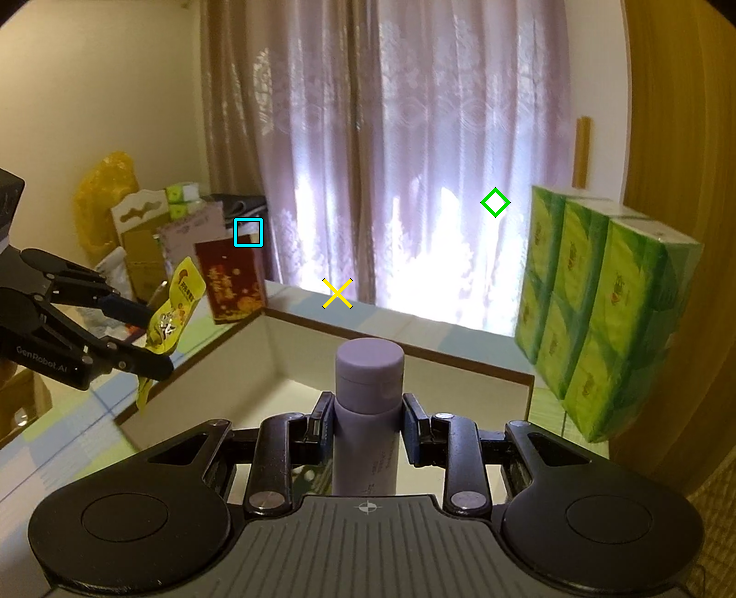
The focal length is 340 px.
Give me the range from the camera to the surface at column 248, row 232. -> The depth is 60.2 in.
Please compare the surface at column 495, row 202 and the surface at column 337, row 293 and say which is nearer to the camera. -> It's the surface at column 495, row 202.
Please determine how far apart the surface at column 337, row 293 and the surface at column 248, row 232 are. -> Just about 20.9 in.
